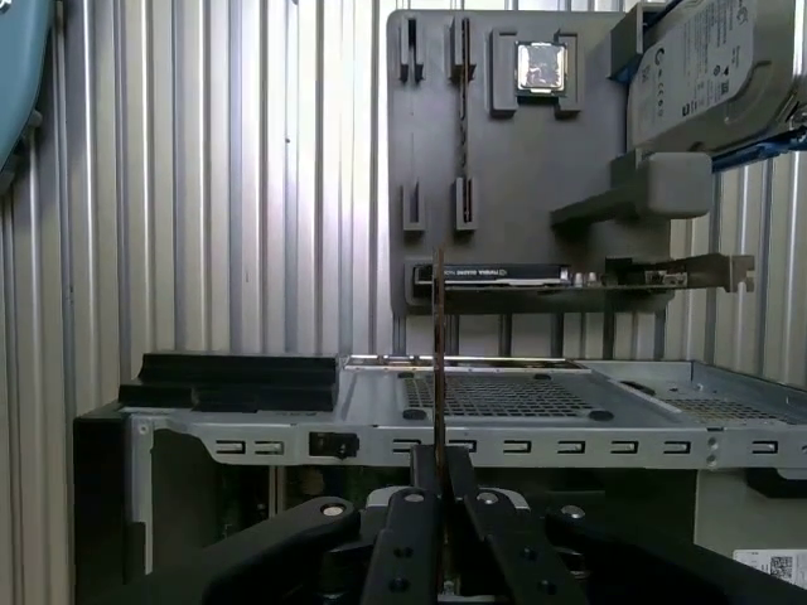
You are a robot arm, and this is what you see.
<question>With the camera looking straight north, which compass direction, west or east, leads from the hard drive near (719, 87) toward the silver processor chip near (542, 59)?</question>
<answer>west</answer>
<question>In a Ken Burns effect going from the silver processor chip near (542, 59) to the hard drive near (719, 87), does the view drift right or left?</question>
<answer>right</answer>
